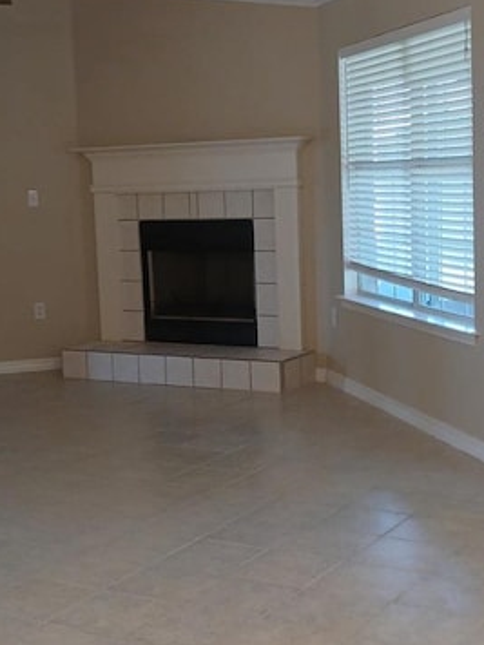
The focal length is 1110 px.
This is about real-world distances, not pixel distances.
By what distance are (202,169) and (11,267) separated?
1517mm

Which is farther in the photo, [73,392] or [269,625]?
[73,392]

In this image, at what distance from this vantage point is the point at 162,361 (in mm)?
7079

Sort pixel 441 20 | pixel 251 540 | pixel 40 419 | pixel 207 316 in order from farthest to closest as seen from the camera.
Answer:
pixel 207 316 > pixel 40 419 > pixel 441 20 > pixel 251 540

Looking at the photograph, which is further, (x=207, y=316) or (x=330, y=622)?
(x=207, y=316)

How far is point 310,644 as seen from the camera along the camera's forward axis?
3129mm

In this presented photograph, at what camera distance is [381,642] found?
3126 mm

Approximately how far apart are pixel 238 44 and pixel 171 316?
73.0 inches

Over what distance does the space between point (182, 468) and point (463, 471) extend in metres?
1.25

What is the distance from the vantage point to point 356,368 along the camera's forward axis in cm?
651

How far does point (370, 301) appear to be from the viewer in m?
6.38

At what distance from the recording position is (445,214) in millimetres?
5327

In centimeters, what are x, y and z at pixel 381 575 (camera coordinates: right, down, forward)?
(45, 82, 362)

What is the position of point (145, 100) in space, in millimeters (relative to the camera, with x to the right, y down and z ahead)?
(-645, -1488, 7417)

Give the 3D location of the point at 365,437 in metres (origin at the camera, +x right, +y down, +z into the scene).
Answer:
(0.61, 0.57, 5.46)

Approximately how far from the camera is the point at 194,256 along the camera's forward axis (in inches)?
294

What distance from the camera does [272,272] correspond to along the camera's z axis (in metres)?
7.11

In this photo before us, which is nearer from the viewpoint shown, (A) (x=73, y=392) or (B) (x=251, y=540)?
(B) (x=251, y=540)

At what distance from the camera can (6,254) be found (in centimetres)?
756

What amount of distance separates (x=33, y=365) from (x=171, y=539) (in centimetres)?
387

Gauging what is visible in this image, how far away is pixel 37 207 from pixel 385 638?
16.6 ft

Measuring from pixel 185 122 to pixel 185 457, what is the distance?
9.51 feet

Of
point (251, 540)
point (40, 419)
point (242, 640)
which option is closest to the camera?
point (242, 640)
